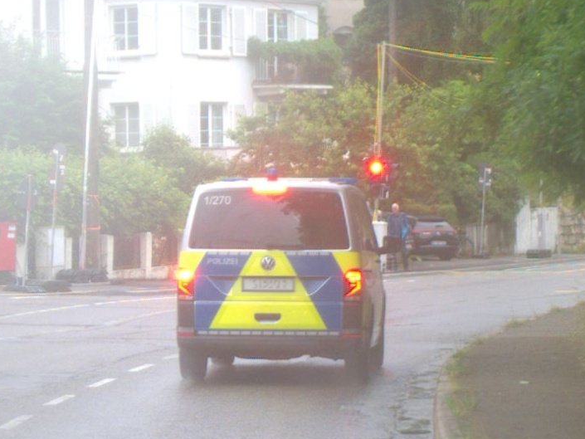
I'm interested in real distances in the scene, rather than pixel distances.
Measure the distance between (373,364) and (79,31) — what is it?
1922 inches

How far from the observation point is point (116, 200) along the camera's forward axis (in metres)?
60.7

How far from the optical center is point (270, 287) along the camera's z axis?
2647 centimetres

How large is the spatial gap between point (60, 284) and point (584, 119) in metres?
37.5

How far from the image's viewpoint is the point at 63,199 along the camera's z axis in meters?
58.4

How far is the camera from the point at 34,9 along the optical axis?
245 feet

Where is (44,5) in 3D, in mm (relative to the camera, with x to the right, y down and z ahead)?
(-6533, -5622, 74916)

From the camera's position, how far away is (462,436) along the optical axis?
19942mm

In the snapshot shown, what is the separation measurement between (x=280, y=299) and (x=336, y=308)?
528mm

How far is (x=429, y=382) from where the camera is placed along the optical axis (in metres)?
26.7

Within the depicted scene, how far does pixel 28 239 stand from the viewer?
56.6 m

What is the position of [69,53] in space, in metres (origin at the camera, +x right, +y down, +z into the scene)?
(-5.42, -4.01, 69.12)

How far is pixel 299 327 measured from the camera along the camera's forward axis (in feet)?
86.7

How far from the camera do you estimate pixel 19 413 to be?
22341 millimetres

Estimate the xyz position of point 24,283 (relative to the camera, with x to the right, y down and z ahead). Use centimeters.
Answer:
(-521, 124, 5508)
